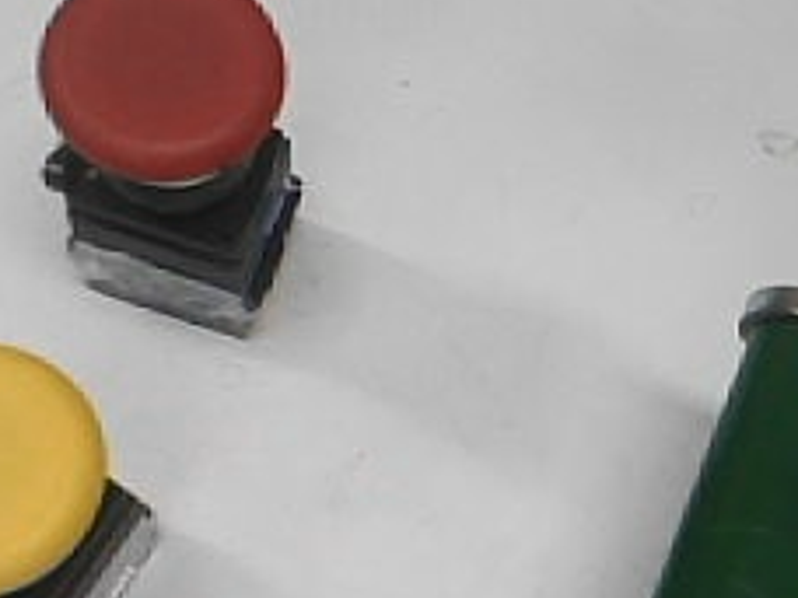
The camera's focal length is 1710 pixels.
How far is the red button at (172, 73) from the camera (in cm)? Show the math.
Real size ~ 3.8 cm
Endpoints: (40, 73), (285, 73)
Apparent size = 285 - 40 = 245 px
Depth = focal length * real size / apparent size = 1710 * 3.8 / 245 = 26.5 cm
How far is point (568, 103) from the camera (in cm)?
36.8
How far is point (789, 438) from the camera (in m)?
0.278
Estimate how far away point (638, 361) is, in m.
0.353
